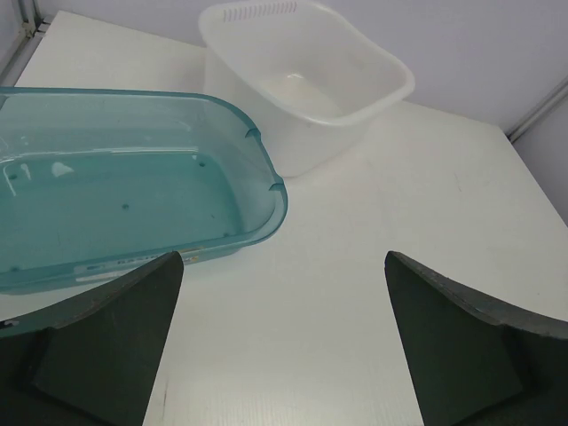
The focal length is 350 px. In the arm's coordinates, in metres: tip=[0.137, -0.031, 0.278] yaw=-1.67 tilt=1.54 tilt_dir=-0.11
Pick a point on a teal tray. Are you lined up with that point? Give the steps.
Teal tray: pixel (119, 177)
Going straight down, the gripper lands at: (189, 391)
Error right in the picture: about -0.137 m
Error up in the picture: about 0.262 m
Picture right, in the arm's axes = (cos(yaw), sin(yaw)) = (cos(-1.67), sin(-1.67)) = (-0.099, -0.995)
Picture up, in the arm's axes = (-sin(yaw), cos(yaw)) = (0.995, -0.099)
Move = error right * picture right + error up * picture up = -0.137 * (-0.099, -0.995) + 0.262 * (0.995, -0.099) = (0.274, 0.110) m
New position = tip + move = (0.137, -0.031) + (0.274, 0.110) = (0.411, 0.079) m
Distance to move = sqrt(0.274^2 + 0.110^2) = 0.295 m
Lined up (within 0.02 m)? 0.295 >= 0.02, so no
